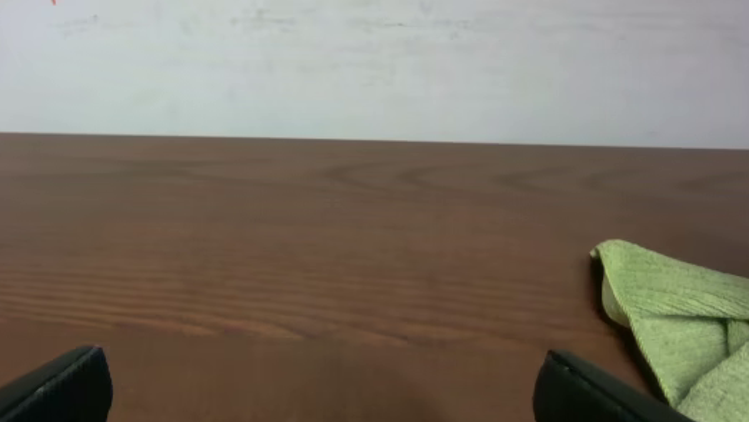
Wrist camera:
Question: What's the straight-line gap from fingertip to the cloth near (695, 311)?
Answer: 36.6 centimetres.

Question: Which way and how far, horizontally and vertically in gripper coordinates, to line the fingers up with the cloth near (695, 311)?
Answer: Right: 27.4 centimetres; down: 14.3 centimetres.

